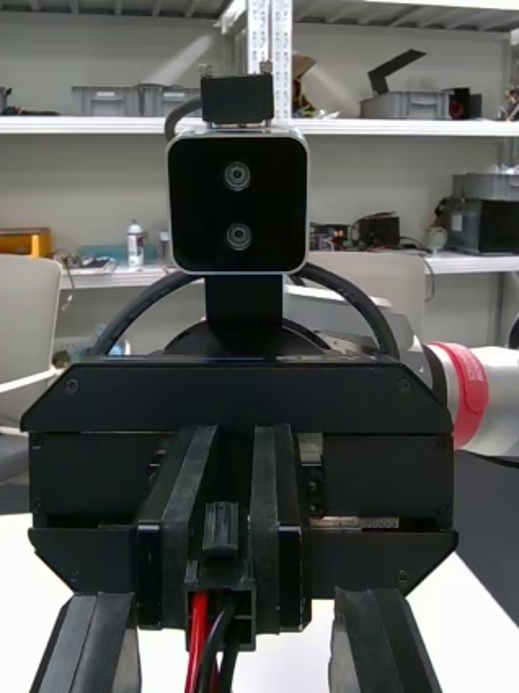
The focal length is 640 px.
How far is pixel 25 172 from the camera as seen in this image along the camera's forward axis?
2.690 m

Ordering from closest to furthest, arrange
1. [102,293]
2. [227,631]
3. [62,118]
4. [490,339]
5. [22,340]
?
[227,631] → [22,340] → [62,118] → [102,293] → [490,339]

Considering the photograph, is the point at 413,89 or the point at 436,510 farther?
the point at 413,89

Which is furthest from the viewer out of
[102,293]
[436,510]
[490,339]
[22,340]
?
[490,339]

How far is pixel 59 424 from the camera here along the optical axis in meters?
0.176

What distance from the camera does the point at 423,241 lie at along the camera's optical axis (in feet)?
10.250

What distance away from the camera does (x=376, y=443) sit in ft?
0.567

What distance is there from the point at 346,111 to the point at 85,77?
117.6cm

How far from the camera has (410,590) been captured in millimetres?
172

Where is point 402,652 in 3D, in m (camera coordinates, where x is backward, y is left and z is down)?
(-0.091, -0.020, 0.043)

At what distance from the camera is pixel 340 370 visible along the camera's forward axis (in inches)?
6.88

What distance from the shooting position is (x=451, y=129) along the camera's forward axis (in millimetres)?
2769

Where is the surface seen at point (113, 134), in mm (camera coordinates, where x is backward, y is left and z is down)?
(-2736, 634, -921)

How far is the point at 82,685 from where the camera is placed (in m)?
0.084

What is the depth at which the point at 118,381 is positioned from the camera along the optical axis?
177 mm

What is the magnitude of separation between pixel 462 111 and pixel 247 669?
2.845 meters

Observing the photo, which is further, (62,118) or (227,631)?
(62,118)

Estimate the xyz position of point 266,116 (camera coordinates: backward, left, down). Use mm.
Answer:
(-200, -2, -73)

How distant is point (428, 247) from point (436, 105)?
0.656 metres

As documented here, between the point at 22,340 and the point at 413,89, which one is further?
the point at 413,89

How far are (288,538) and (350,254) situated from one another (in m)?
1.891

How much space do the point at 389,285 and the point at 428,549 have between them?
1.782 m

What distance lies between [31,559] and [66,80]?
2352 millimetres
